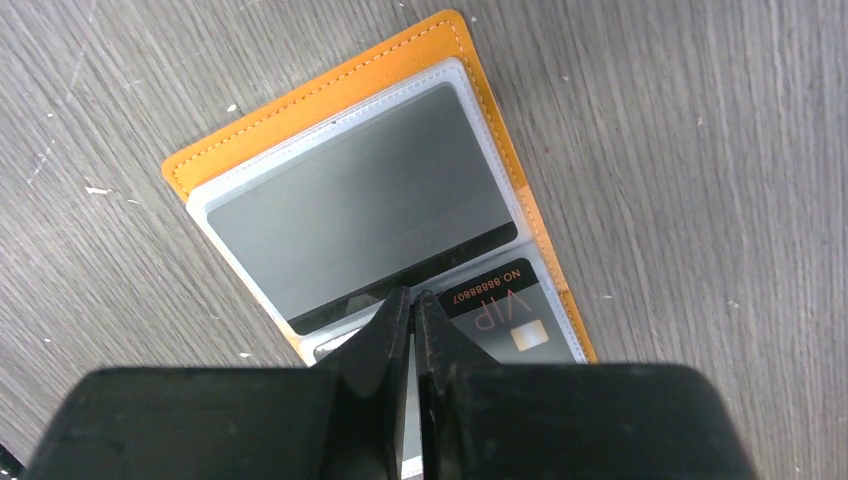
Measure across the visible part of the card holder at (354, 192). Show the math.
Physical span ≈ 9.8 cm
Opposite edges: (251, 290), (526, 183)
Span in the image = √((526 - 251)² + (290 - 183)²) = 295 px
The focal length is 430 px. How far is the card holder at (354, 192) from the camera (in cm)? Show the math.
Depth = focal length × physical span / span in the image = 430 × 9.8 / 295 = 14.3 cm
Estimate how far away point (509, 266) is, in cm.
14.4
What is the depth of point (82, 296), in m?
0.162
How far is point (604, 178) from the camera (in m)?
0.142
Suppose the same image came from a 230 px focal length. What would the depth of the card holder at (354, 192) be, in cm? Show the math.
Depth = focal length × physical span / span in the image = 230 × 9.8 / 295 = 7.6 cm
